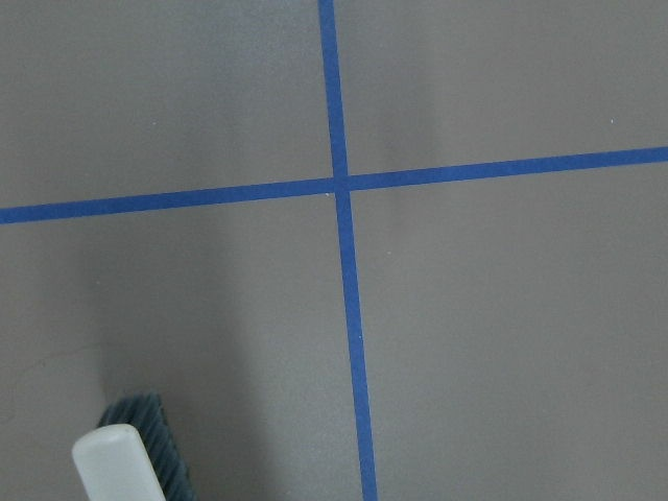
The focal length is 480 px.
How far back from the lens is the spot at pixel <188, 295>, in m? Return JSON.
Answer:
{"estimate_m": 0.317}
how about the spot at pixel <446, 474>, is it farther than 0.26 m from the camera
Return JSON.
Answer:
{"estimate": true}
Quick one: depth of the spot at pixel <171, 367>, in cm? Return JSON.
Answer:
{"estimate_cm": 31.9}
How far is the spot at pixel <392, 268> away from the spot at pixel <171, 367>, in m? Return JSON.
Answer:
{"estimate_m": 0.161}
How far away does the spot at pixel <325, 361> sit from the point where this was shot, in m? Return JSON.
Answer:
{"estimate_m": 0.324}
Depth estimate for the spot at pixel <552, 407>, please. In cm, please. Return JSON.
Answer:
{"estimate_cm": 33.4}
